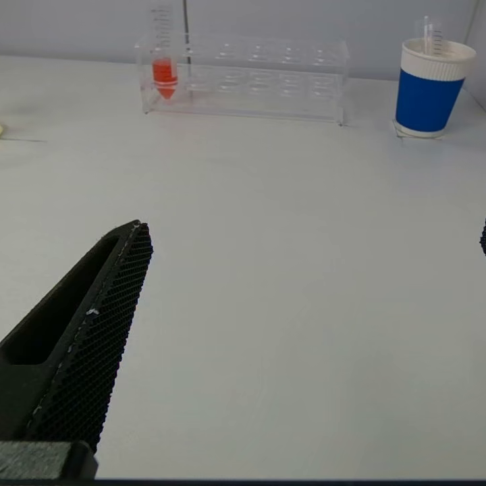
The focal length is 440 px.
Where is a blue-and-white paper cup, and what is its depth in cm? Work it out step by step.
Location: (430, 73)
Edge pixels: (430, 137), (438, 56)
Size in pixels = √((438 - 430)² + (137 - 56)²) = 81 px
Real size ≈ 8.8 cm
Depth = focal length × real size / size in pixels = 440 × 8.8 / 81 = 47.8 cm
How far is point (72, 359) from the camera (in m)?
0.08
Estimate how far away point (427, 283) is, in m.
0.31
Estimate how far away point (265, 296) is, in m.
0.30
